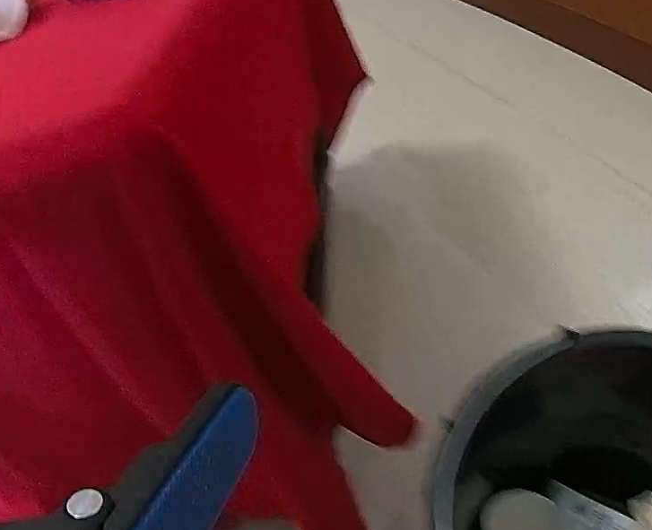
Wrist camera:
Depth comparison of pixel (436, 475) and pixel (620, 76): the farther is pixel (620, 76).
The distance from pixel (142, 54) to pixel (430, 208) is 61 cm.
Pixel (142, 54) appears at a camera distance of 25 cm.
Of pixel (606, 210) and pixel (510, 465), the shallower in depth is pixel (510, 465).
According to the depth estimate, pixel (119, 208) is 23 cm from the camera.
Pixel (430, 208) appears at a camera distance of 81 cm.
